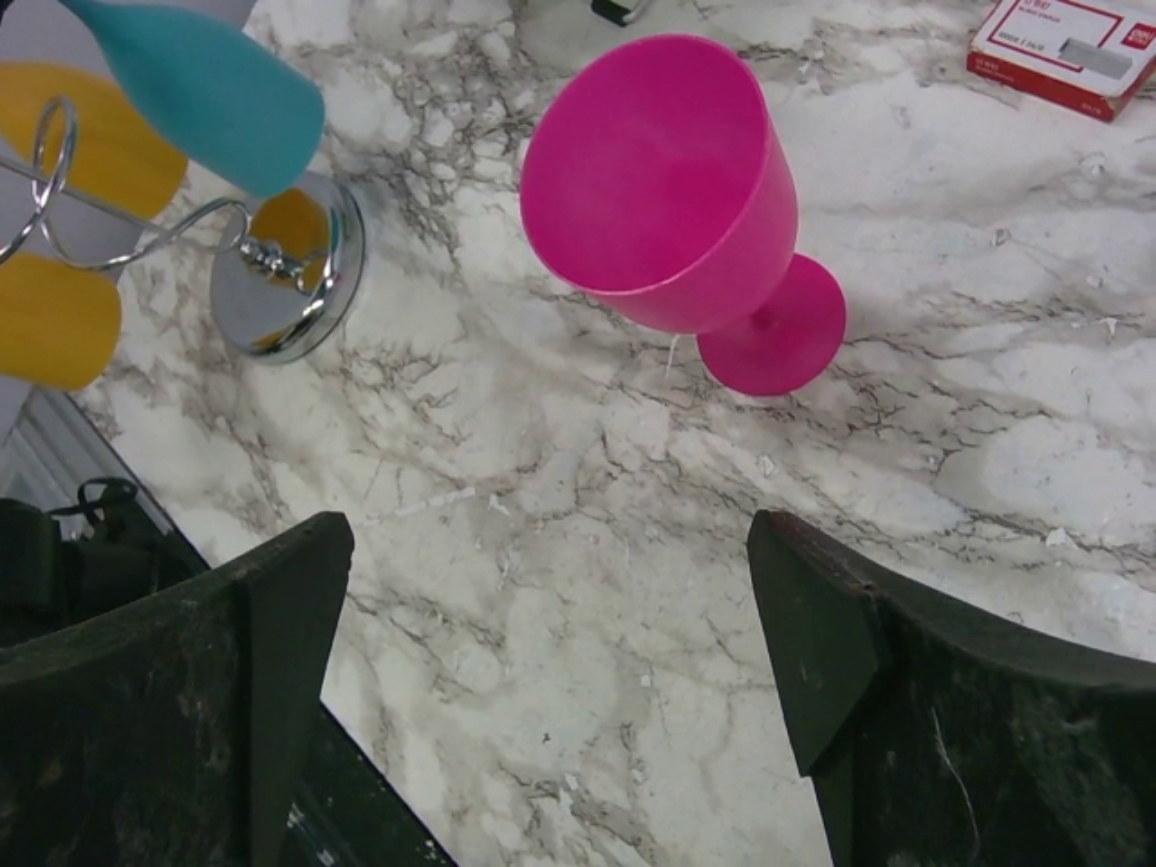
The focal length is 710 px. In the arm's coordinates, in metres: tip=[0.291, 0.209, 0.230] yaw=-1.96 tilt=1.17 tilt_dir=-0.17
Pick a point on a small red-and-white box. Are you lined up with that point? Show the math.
Small red-and-white box: at (1081, 55)
Spot straight below the gripper: (777, 568)
Offset right in the picture ≈ 0.150 m
Offset up in the picture ≈ 0.207 m
Picture right, in the arm's axes = (cos(yaw), sin(yaw)) = (cos(-1.96), sin(-1.96)) = (-0.379, -0.925)
Picture up, in the arm's axes = (-sin(yaw), cos(yaw)) = (0.925, -0.379)
Move = offset right * picture right + offset up * picture up = 0.150 * (-0.379, -0.925) + 0.207 * (0.925, -0.379) = (0.135, -0.217) m
New position = tip + move = (0.291, 0.209) + (0.135, -0.217) = (0.426, -0.008) m
Length of the move = sqrt(0.135^2 + (-0.217)^2) = 0.256 m
Lined up (within 0.02 m)? 0.256 >= 0.02, so no
